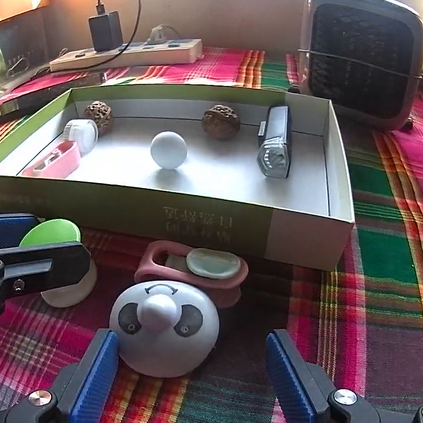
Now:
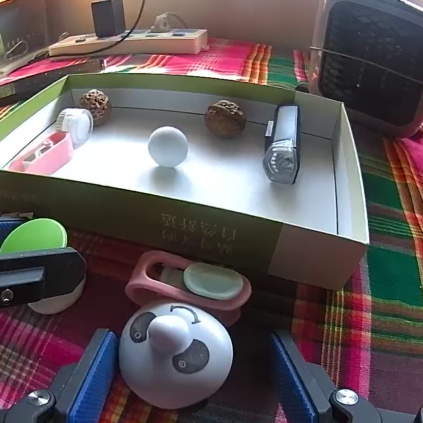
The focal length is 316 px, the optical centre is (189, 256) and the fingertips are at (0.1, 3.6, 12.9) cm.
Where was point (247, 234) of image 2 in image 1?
[242, 221]
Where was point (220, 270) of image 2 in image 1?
[219, 253]
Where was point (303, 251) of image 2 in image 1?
[294, 233]
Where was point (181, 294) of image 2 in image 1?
[184, 276]
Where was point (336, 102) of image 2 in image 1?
[324, 100]
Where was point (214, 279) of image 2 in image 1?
[213, 261]
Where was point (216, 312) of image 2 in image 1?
[217, 290]
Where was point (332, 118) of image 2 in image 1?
[321, 116]
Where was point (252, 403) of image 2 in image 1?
[255, 375]
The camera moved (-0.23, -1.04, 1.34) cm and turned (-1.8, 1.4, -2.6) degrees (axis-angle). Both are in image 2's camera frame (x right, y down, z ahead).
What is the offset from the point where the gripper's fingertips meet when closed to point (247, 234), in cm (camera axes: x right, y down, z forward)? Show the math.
Match in image 1: (242, 221)
Lens distortion: small
Corrected for the turn = (242, 221) rotated by (1.8, -1.4, 2.6) degrees = (236, 213)
Shift in y = 213 - 234 = -21 px
Pixels from centre = 213 - 256 = -43 px
Depth = (focal length * move down - pixels from centre * move ahead) / shift = (316 * (-1.04) - (-43) * 1.34) / (-21) = (-328.64 - (-57.62)) / (-21) = -271.02 / (-21) = 12.9 cm
Right of the camera = (x - centre x) * depth / focal length = (247 - 189) * 12.9 / 316 = 2.4 cm
Down from the camera = (y - centre y) * depth / focal length = (234 - 256) * 12.9 / 316 = -0.9 cm
From the fingertips = (right, down, depth) - fingertips = (2.4, -0.9, 12.9) - (0.1, 3.6, 12.9) = (2.3, -4.5, 0.0) cm
Between the fingers? no
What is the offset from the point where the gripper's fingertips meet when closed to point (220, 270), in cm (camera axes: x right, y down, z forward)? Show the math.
Match in image 1: (219, 253)
Lens distortion: small
Corrected for the turn = (219, 253) rotated by (1.8, -1.4, 2.6) degrees = (212, 244)
Shift in y = 244 - 270 = -26 px
Pixels from centre = 244 - 256 = -12 px
Depth = (focal length * move down - pixels from centre * move ahead) / shift = (316 * (-1.04) - (-12) * 1.34) / (-26) = (-328.64 - (-16.08)) / (-26) = -312.56 / (-26) = 12.0 cm
Right of the camera = (x - centre x) * depth / focal length = (220 - 189) * 12.0 / 316 = 1.2 cm
Down from the camera = (y - centre y) * depth / focal length = (270 - 256) * 12.0 / 316 = 0.5 cm
From the fingertips = (right, down, depth) - fingertips = (1.2, 0.5, 12.0) - (0.1, 3.6, 12.9) = (1.1, -3.1, -0.9) cm
Between the fingers? no
